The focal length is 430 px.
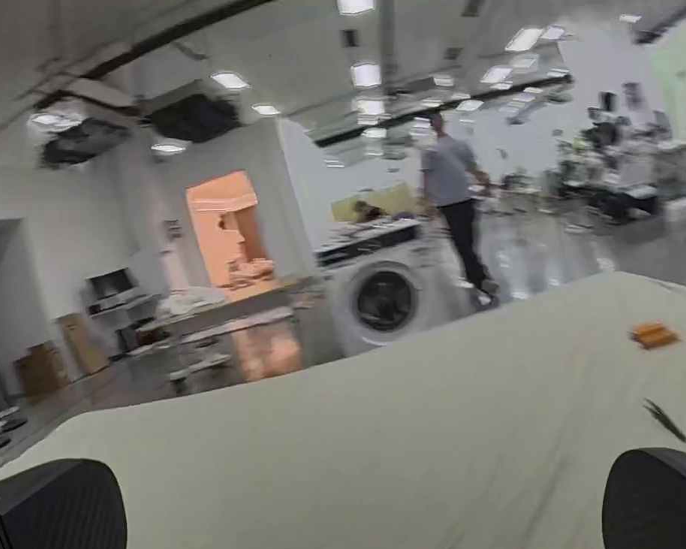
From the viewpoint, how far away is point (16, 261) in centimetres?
485.8

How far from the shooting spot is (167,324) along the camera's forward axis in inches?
92.62

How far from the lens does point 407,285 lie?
2.365m

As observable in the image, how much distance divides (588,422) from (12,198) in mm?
6494

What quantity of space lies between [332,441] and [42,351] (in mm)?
5644

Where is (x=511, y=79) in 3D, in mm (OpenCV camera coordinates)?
(3555, -4109, 7948)

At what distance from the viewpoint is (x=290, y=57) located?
8.574 m

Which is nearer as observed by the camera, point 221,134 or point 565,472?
point 565,472

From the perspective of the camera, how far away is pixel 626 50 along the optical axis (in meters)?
5.432

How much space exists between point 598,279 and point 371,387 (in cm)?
76.9

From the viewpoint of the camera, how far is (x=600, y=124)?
4351mm

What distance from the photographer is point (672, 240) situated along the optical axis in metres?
2.995

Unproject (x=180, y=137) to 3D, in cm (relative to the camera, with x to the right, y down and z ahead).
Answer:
(-275.0, -224.6, 659.5)

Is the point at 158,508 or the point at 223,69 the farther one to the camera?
the point at 223,69

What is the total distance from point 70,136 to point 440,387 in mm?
6814

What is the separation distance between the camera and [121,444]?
1.047m

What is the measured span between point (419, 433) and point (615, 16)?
26.103ft

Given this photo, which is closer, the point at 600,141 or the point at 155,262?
the point at 600,141

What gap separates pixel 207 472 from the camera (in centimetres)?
80.1

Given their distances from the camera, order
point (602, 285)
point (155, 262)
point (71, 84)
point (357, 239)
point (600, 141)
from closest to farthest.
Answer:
point (602, 285) → point (357, 239) → point (71, 84) → point (600, 141) → point (155, 262)

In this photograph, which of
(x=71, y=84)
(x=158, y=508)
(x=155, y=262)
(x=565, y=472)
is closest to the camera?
(x=565, y=472)

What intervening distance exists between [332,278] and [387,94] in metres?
7.064

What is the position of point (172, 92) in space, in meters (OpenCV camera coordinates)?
(-2.566, -2.652, 5.630)
